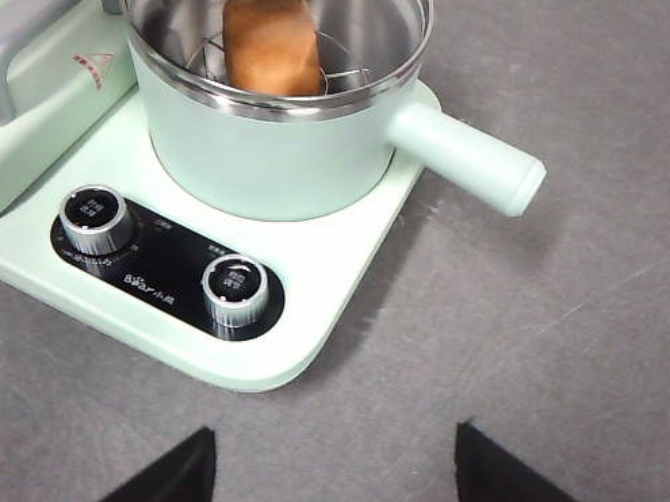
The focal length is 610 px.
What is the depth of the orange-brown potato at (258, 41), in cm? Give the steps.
True size ≈ 4.7 cm
Edge pixels: (224, 41), (316, 41)
Size in pixels = 316 − 224 = 92 px
Distance = focal length × true size / size in pixels = 610 × 4.7 / 92 = 31.2 cm
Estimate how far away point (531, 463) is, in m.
0.357
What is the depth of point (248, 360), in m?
0.310
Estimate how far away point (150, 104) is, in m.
0.323
